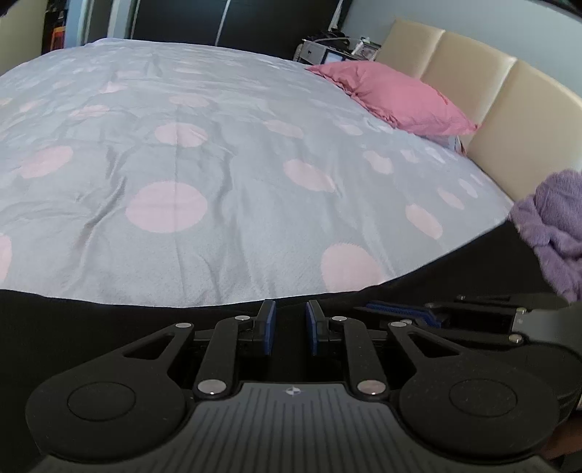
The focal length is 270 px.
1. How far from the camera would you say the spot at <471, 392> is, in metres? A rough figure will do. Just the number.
0.05
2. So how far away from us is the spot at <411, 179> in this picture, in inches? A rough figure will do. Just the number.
18
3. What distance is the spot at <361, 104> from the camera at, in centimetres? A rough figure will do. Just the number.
83
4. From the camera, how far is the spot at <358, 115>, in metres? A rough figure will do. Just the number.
0.67
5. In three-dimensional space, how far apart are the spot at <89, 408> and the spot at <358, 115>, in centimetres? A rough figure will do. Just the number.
77
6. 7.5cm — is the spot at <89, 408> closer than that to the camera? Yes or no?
Yes.
